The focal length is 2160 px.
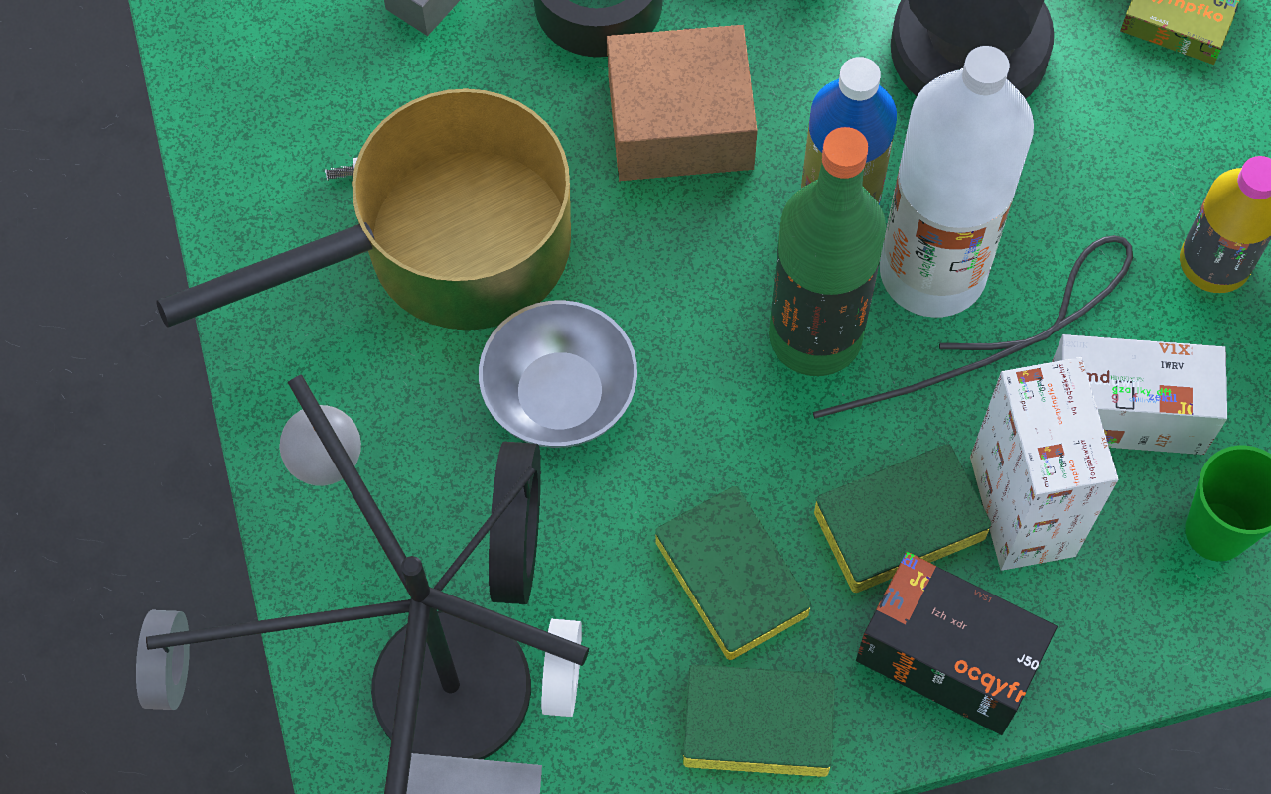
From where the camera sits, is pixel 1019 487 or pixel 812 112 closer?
pixel 1019 487

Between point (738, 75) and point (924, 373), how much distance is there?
0.286 metres

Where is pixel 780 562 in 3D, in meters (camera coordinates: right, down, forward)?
(0.110, 0.125, 1.628)

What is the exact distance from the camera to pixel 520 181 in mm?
1785

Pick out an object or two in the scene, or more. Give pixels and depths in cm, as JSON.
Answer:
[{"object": "sponge", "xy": [732, 573], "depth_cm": 162.5}, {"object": "box", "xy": [954, 643], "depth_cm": 155.4}]

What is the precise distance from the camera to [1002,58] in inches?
57.88

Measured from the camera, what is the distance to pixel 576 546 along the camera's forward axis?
65.51 inches

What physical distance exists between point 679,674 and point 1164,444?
1.372 ft

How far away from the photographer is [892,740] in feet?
5.255

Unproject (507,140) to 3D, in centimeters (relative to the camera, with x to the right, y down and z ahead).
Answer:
(-10.5, -21.0, 176.8)

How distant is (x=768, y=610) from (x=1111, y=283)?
402mm

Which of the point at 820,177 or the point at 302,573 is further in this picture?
the point at 302,573

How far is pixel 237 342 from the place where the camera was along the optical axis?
1.735 metres

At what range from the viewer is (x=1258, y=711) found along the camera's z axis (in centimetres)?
241.4

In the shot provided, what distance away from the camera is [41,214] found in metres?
2.675

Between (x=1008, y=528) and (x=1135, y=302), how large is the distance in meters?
0.257

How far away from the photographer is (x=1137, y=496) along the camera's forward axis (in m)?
1.675

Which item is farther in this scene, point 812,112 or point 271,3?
point 271,3
